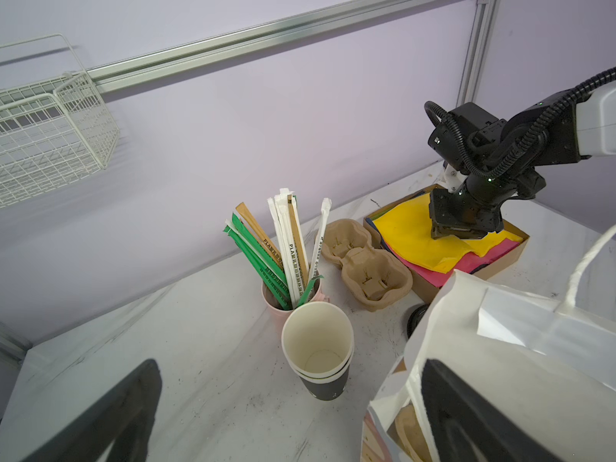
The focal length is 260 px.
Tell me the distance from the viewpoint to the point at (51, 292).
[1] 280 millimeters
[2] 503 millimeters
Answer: 2
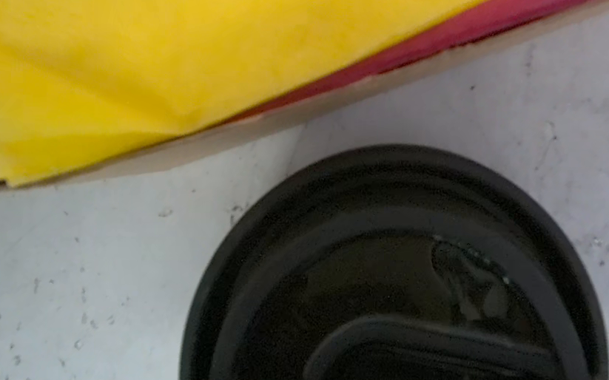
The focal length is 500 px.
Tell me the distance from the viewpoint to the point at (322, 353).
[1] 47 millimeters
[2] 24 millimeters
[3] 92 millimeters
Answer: 3
